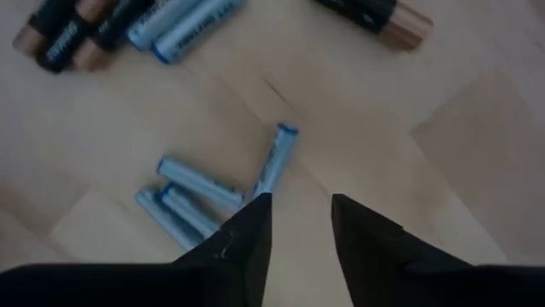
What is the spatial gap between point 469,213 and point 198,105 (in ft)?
0.462

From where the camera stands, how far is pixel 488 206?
134mm

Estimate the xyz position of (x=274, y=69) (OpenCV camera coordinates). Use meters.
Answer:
(0.001, -0.037, 0.122)

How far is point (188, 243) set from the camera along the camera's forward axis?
0.141 metres

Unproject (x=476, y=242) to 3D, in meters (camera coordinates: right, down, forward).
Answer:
(0.104, 0.045, 0.140)

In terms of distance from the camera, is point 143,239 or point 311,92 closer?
point 311,92

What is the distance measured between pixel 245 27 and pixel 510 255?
0.564ft

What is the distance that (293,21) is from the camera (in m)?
0.116

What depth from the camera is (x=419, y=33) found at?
103mm

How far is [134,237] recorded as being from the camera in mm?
154

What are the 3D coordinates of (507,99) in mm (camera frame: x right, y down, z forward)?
(102, -23, 119)

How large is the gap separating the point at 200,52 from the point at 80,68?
0.173ft

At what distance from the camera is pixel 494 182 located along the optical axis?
0.427 ft

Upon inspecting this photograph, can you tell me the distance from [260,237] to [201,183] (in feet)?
0.228

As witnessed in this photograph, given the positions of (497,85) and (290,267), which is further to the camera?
(290,267)

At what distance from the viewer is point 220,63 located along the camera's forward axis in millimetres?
123

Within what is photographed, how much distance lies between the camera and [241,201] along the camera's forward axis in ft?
0.444

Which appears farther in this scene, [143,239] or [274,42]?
[143,239]

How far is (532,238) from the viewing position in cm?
13.7

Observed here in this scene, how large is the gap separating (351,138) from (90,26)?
121 millimetres

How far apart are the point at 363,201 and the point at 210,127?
0.271ft
